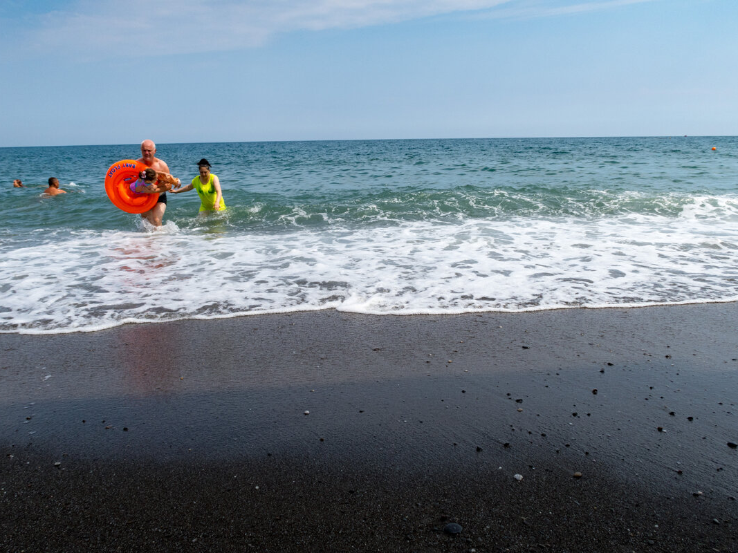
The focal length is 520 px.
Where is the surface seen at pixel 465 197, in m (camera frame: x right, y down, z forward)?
(2.20, -1.82, 11.96)

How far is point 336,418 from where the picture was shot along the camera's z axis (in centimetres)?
268

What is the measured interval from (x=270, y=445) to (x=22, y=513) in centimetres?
98

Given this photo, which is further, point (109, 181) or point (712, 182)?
point (712, 182)

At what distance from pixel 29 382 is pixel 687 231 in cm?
846

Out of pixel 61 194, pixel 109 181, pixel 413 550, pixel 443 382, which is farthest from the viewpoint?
pixel 61 194

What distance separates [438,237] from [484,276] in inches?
96.3

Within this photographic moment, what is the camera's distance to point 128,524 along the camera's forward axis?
6.35 feet

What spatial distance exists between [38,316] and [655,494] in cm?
456

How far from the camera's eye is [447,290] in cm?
490

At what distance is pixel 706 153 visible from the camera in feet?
106

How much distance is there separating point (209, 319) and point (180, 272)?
5.95ft

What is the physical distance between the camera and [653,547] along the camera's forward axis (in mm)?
1788

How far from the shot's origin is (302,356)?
347 cm

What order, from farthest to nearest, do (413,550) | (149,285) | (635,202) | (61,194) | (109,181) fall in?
(61,194)
(635,202)
(109,181)
(149,285)
(413,550)

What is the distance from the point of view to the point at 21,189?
53.0 ft

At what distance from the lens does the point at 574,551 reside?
1.78m

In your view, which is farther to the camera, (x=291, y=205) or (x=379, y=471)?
(x=291, y=205)

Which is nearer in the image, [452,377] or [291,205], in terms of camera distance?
[452,377]

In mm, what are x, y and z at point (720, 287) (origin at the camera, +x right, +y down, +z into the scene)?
(3310, 100, 4922)

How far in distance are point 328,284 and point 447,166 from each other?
1732cm

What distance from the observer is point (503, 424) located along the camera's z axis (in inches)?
102

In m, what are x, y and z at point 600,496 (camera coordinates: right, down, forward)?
(0.91, 0.87, 2.05)
